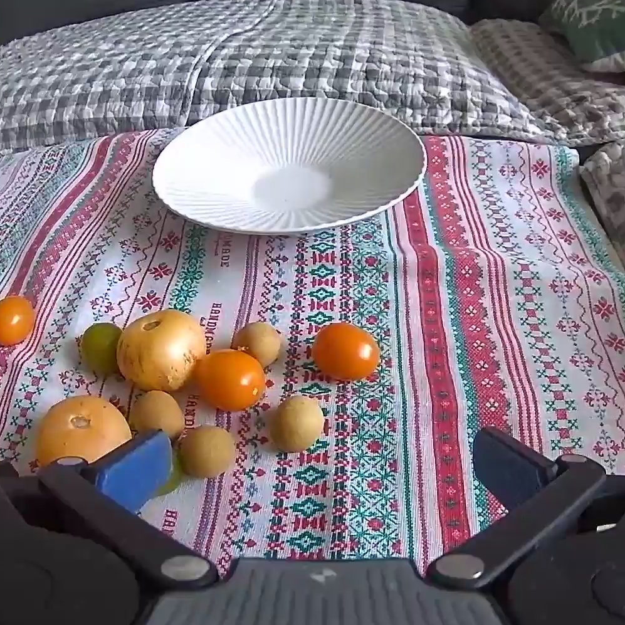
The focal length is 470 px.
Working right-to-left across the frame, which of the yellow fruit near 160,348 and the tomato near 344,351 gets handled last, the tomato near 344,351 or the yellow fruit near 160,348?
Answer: the yellow fruit
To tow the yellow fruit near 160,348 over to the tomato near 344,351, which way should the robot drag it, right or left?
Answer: right
